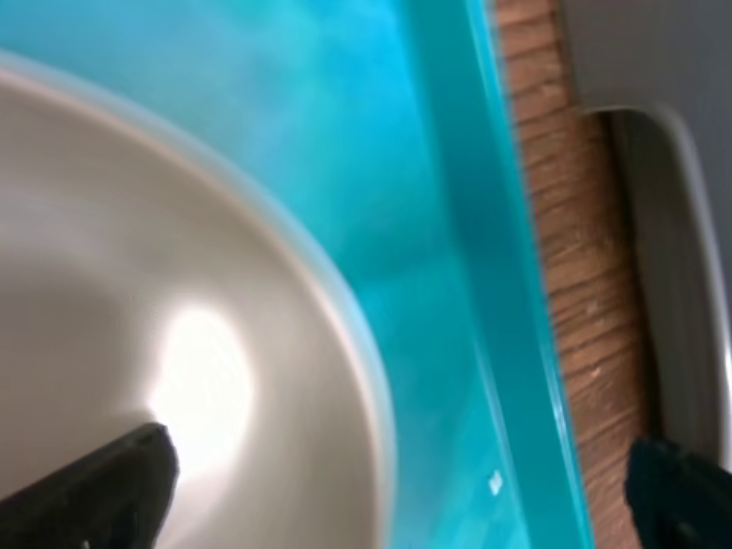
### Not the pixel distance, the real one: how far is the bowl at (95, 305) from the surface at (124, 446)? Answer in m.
0.035 meters

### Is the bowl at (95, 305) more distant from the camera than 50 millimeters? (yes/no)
Yes

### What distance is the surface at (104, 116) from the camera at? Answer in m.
0.102 meters

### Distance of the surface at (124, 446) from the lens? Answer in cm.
8.3 centimeters

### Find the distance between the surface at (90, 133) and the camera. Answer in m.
0.101 meters

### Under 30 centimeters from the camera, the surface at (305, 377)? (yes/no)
Yes

